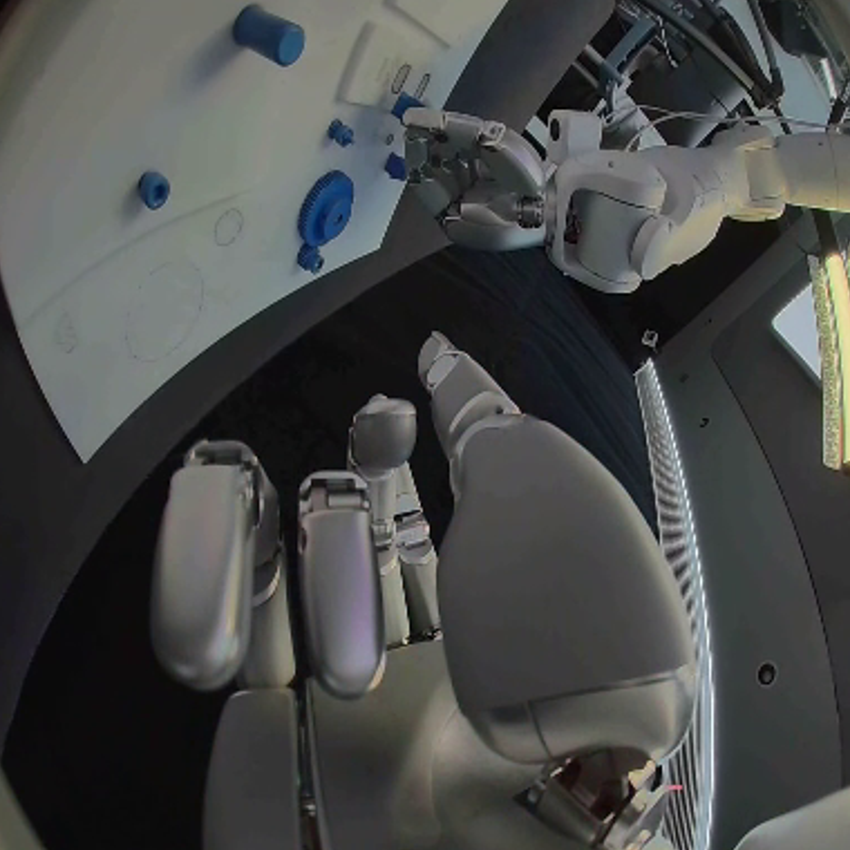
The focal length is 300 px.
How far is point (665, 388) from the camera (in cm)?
232.5
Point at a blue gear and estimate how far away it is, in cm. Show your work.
Pixel: (327, 206)
Edges: (309, 245), (344, 175)
Apparent span = √((344 − 309)² + (245 − 175)²) = 78 px
Physical span ≈ 5.7 cm
Depth = focal length × physical span / apparent span = 300 × 5.7 / 78 = 21.9 cm
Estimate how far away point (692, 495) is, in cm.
160.9
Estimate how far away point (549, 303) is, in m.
2.039
